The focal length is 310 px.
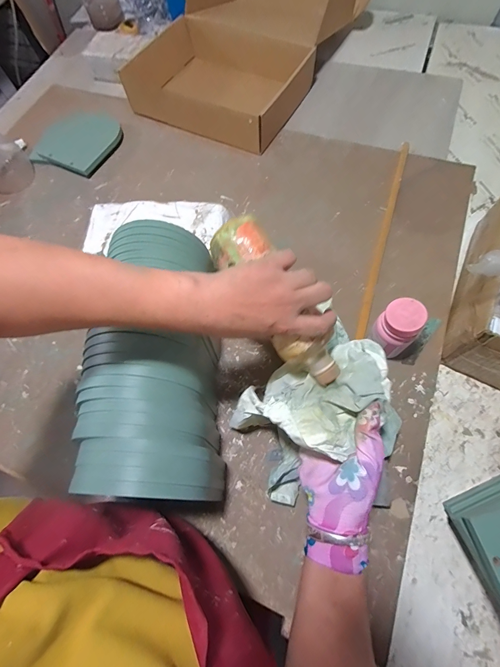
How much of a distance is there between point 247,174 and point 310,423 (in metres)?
0.559

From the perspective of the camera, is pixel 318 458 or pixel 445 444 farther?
pixel 445 444

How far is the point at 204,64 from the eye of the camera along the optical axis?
2.744 ft

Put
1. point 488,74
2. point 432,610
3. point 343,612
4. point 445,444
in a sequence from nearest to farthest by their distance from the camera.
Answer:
1. point 343,612
2. point 432,610
3. point 445,444
4. point 488,74

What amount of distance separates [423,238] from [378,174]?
6.77 inches

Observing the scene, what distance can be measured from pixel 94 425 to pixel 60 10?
1.734 metres

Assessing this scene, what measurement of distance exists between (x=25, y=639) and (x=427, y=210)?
749mm

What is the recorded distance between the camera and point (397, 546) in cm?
38.9

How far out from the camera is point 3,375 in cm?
53.0

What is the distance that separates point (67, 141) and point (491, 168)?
95.5 cm

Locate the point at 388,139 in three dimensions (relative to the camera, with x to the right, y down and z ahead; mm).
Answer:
(310, -433, 693)

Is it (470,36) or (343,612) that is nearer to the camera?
(343,612)

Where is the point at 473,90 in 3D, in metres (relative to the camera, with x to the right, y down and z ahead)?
(0.530, -0.576, 0.735)

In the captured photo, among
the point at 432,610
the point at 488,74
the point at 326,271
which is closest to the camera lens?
the point at 432,610

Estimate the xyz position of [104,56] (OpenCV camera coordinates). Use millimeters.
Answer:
(-374, -712, 798)

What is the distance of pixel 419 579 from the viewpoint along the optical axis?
38.8cm

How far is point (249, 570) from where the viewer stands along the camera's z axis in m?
0.389

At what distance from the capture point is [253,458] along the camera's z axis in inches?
17.39

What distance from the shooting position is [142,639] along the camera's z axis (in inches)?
7.56

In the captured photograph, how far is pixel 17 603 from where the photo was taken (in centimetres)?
17.2

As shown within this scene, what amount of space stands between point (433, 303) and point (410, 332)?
0.165 m

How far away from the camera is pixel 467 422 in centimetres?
46.0

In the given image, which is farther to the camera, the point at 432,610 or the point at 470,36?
the point at 470,36
